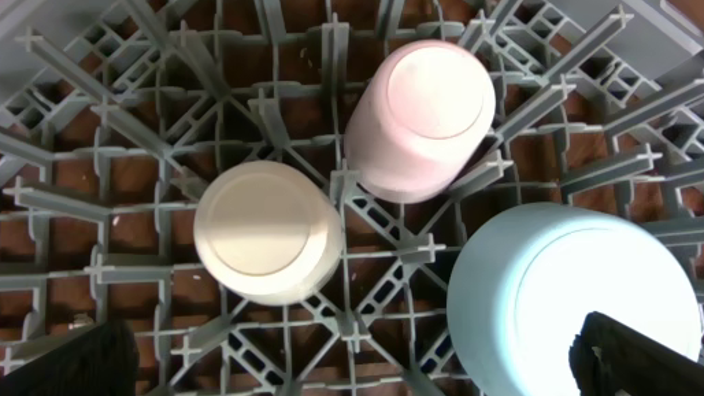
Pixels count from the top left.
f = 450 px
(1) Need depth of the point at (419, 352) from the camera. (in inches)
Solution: 11.1 inches.
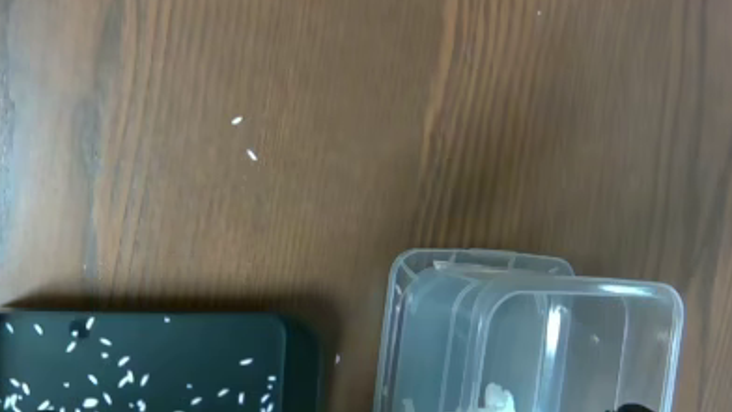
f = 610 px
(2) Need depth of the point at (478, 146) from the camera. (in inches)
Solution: 16.1 inches.
